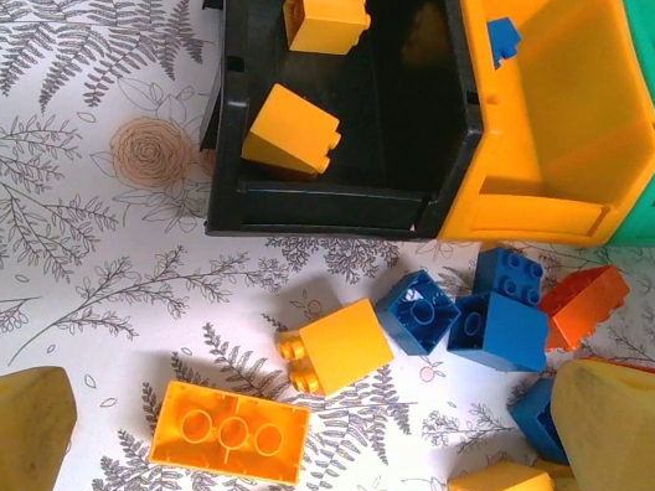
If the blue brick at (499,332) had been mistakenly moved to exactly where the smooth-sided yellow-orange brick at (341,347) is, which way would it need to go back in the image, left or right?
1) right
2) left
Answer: 1)
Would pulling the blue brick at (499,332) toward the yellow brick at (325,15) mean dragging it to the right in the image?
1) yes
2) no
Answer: 2)
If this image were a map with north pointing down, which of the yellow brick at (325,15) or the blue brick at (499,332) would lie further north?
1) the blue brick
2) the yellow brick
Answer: 1)
